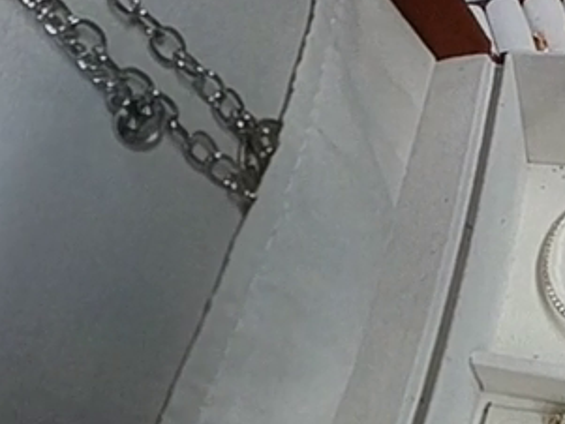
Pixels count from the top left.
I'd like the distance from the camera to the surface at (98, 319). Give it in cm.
I'd estimate 10.3 centimetres.
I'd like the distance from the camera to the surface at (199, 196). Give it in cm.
I'd estimate 12.0 centimetres.
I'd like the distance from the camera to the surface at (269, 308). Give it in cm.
I'd estimate 13.0 centimetres.
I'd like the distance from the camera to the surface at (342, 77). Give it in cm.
I'd estimate 15.3 centimetres.
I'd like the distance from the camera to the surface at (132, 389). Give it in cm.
I'd estimate 10.7 centimetres.
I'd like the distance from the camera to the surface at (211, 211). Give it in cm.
I'd estimate 12.2 centimetres.
